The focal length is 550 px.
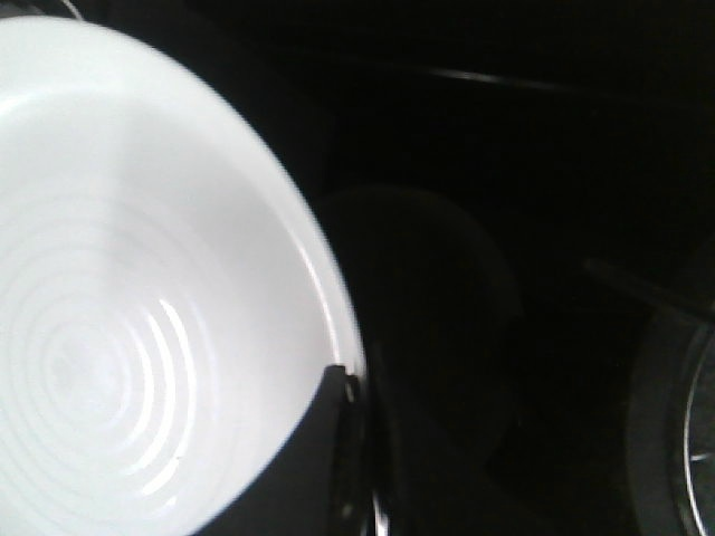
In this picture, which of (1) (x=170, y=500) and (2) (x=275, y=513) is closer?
(2) (x=275, y=513)

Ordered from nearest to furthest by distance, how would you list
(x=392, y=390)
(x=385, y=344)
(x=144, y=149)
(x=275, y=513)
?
(x=275, y=513)
(x=392, y=390)
(x=144, y=149)
(x=385, y=344)

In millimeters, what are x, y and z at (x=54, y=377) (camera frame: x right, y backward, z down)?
(-79, -141, 31)

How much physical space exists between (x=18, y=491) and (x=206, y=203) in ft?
0.304

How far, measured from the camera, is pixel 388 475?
0.070m

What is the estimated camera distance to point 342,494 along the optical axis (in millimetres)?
73

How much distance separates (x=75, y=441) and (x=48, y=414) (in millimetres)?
10

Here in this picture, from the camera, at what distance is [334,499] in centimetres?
6.5

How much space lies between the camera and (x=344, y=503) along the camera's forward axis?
0.072 m

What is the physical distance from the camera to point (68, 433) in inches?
5.58

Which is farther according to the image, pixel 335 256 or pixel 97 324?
pixel 335 256

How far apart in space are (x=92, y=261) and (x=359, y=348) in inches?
2.88

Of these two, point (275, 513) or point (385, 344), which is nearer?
point (275, 513)

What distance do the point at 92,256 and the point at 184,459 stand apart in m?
0.055

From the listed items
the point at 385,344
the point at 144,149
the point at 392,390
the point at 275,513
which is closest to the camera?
the point at 275,513

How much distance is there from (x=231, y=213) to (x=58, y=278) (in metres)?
0.049

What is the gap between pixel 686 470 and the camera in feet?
0.489

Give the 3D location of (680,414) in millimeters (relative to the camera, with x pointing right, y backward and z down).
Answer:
(86, -149, 43)

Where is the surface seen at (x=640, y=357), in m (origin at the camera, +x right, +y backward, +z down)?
(0.076, -0.150, 0.028)

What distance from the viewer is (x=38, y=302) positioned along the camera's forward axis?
0.459 feet

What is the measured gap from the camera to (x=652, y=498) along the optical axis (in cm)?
15.1

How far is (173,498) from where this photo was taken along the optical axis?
0.438ft
